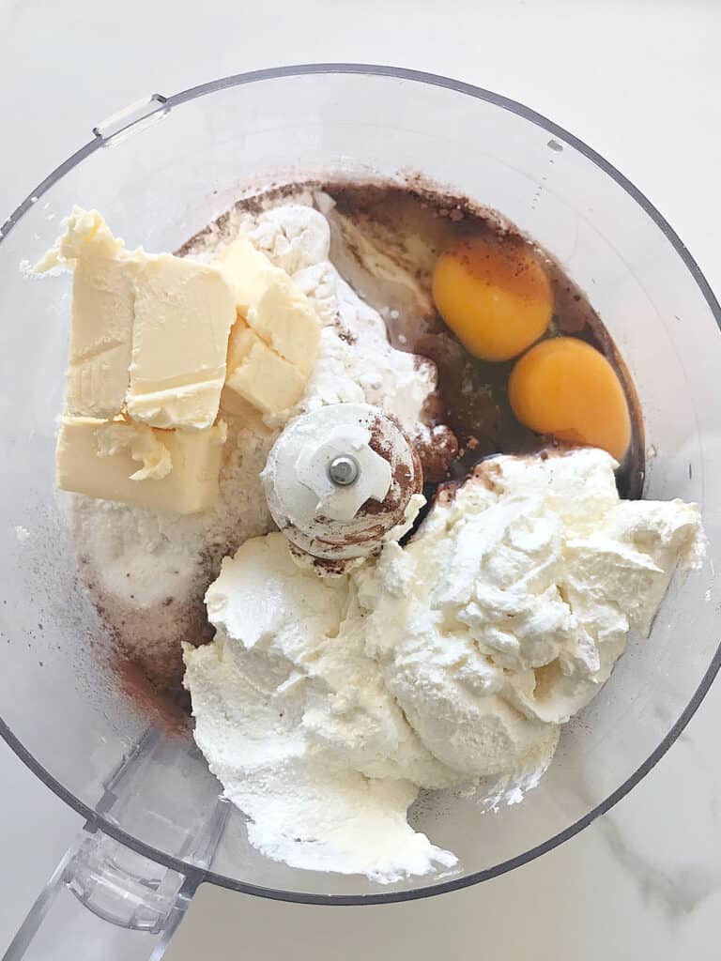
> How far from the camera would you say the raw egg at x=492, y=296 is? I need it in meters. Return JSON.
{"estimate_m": 0.430}
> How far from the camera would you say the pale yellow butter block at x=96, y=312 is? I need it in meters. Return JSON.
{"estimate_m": 0.368}
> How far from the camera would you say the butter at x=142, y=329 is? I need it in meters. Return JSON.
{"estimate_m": 0.365}
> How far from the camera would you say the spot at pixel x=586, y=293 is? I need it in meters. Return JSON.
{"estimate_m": 0.440}
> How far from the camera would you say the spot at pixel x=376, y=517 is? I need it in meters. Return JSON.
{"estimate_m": 0.376}
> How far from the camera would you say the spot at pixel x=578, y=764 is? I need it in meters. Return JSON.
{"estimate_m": 0.403}
